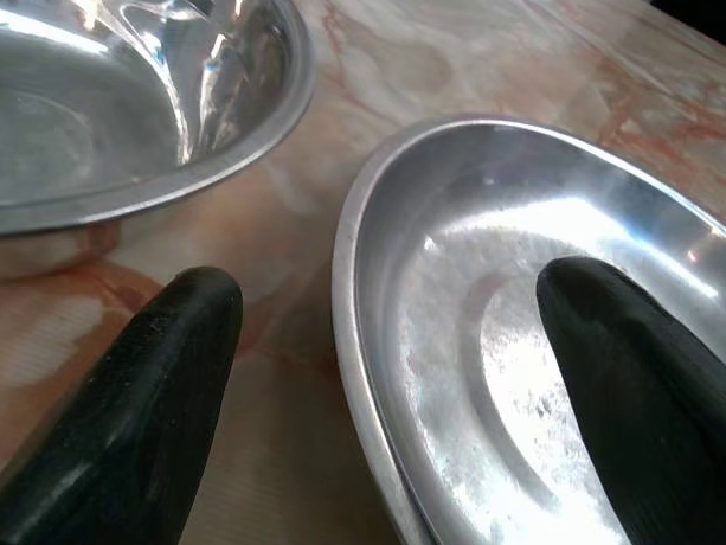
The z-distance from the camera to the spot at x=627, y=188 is 7.6 inches.
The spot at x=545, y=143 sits 7.2 inches from the camera.
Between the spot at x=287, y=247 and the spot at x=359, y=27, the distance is 6.8 inches.
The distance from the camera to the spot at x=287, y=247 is 5.6 inches.
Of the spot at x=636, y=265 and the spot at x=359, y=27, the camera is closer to the spot at x=636, y=265.
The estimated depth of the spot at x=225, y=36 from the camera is 5.3 inches.
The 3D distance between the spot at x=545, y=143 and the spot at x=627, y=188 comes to 1.7 inches.
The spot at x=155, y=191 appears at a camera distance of 3.0 inches.
